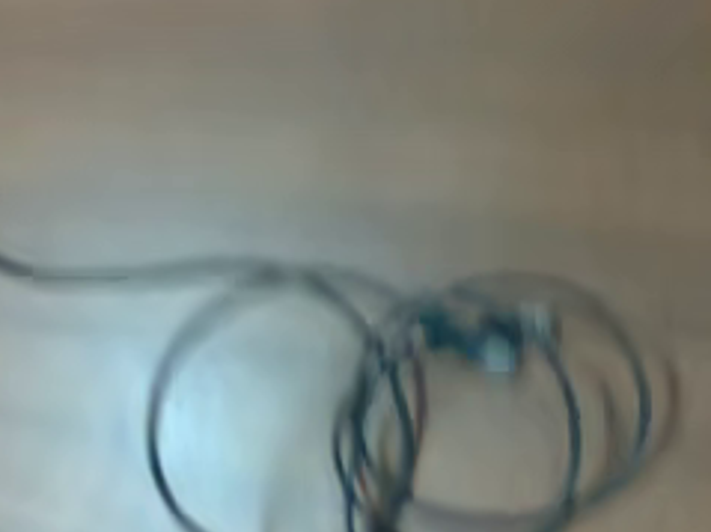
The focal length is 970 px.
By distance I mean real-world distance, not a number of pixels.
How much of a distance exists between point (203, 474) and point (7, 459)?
113 millimetres

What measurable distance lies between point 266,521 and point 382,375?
7.9cm

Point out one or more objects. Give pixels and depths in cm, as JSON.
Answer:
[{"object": "coil", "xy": [474, 411], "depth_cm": 40.3}]

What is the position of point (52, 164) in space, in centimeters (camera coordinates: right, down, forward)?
(-18.1, -6.0, 56.6)

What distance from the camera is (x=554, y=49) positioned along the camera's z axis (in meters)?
0.48

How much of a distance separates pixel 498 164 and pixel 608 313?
0.307 feet

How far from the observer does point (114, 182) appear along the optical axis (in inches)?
21.22

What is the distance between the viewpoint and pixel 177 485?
1.425 feet

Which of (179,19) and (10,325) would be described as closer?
(10,325)

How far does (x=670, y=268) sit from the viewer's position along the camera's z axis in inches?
15.86

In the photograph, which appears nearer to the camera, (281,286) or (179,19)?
(281,286)

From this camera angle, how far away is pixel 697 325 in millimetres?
388

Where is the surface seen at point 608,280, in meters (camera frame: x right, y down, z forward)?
(0.105, 0.006, 0.410)

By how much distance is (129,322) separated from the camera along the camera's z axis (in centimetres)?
48.7

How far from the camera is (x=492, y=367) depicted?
410 millimetres

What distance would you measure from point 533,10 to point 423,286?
0.16 m

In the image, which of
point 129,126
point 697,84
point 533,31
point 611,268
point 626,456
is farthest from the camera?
point 129,126

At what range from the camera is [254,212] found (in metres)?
0.49
